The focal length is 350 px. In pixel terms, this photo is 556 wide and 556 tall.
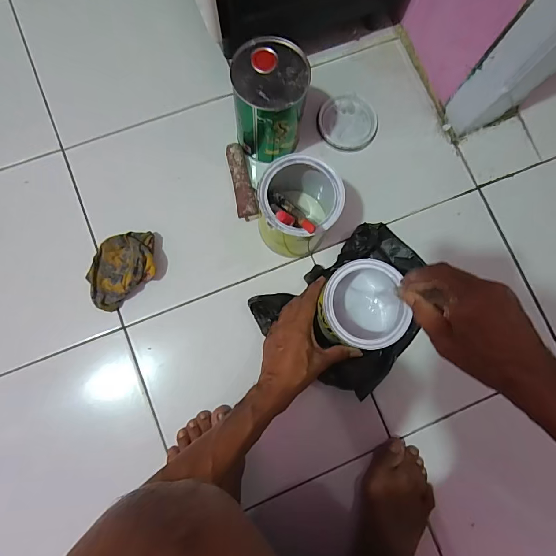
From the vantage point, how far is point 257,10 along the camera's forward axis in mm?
500

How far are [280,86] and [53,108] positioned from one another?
1.275ft

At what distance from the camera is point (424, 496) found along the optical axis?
483 mm

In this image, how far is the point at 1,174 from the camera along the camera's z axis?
519 millimetres

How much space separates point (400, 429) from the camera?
51.2cm

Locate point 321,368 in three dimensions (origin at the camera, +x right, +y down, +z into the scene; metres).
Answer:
(0.056, 0.116, 0.454)

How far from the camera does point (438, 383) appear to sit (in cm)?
51.8

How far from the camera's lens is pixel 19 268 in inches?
22.71

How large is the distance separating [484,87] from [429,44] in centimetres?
12.4

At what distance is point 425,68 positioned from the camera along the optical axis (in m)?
0.59

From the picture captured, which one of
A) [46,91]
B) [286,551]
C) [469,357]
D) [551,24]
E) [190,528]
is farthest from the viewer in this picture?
[46,91]

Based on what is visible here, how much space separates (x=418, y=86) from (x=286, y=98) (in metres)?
0.29

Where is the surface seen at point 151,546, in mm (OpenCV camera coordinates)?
(-41, 87, 115)

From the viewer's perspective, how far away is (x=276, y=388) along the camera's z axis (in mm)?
413

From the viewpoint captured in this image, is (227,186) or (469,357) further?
(227,186)

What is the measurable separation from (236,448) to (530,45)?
0.57 meters

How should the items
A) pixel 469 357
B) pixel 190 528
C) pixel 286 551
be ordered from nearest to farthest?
1. pixel 190 528
2. pixel 469 357
3. pixel 286 551

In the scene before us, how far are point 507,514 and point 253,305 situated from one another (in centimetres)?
44.4

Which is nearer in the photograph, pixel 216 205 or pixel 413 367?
pixel 413 367

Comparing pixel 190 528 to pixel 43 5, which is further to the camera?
pixel 43 5

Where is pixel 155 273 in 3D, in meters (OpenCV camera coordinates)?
(-0.177, -0.006, 0.511)

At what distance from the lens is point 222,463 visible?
13.38 inches

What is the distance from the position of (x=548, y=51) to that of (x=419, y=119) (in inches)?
7.50
